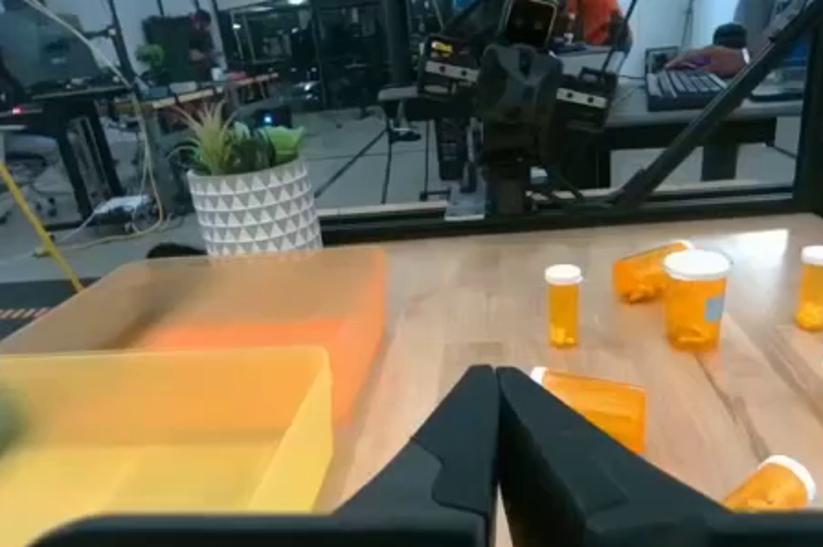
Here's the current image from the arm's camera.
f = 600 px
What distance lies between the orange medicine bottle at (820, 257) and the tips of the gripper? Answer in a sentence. From the end effector fingertips to the orange medicine bottle at (820, 257) it is 42.0 cm.
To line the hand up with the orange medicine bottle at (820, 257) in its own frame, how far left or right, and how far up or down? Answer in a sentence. The in-plane displacement from the gripper axis to the orange medicine bottle at (820, 257) amounts to 26.4 cm right and 6.9 cm down.
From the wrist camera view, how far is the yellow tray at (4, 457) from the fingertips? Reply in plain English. Straight-line range from the fingertips to the yellow tray at (4, 457): 42.9 cm.
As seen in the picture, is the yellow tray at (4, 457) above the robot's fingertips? No.
